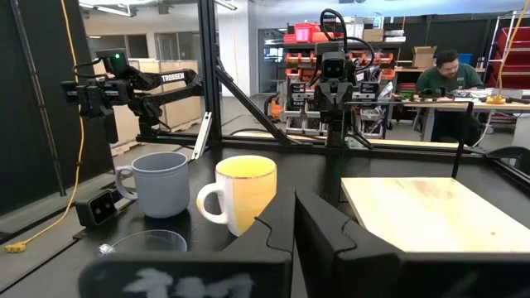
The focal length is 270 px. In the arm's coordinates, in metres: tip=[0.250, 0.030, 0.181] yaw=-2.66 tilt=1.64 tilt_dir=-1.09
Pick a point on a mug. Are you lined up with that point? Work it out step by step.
Mug: at (161, 184)
Spot straight below the gripper: below the picture
Error right in the picture ≈ -0.173 m
Error up in the picture ≈ 0.276 m
Picture right, in the arm's axes = (cos(yaw), sin(yaw)) = (cos(-2.66), sin(-2.66)) = (-0.886, -0.463)
Picture up, in the arm's axes = (-sin(yaw), cos(yaw)) = (0.463, -0.886)
Move = error right × picture right + error up × picture up = -0.173 × (-0.886, -0.463) + 0.276 × (0.463, -0.886) = (0.281, -0.164) m
New position = tip + move = (0.250, 0.030) + (0.281, -0.164) = (0.531, -0.134) m
Length of the move = √(0.281² + (-0.164)²) = 0.325 m
Lined up (within 0.02 m)? 0.325 ≥ 0.02, so no
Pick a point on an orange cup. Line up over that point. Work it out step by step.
Orange cup: at (245, 192)
Spot straight below the gripper: below the picture
Error right in the picture ≈ -0.039 m
Error up in the picture ≈ 0.218 m
Picture right, in the arm's axes = (cos(yaw), sin(yaw)) = (cos(-2.66), sin(-2.66)) = (-0.886, -0.463)
Picture up, in the arm's axes = (-sin(yaw), cos(yaw)) = (0.463, -0.886)
Move = error right × picture right + error up × picture up = -0.039 × (-0.886, -0.463) + 0.218 × (0.463, -0.886) = (0.135, -0.175) m
New position = tip + move = (0.250, 0.030) + (0.135, -0.175) = (0.385, -0.145) m
Length of the move = √(0.135² + (-0.175)²) = 0.221 m
Lined up already (within 0.02 m)? 0.221 ≥ 0.02, so no
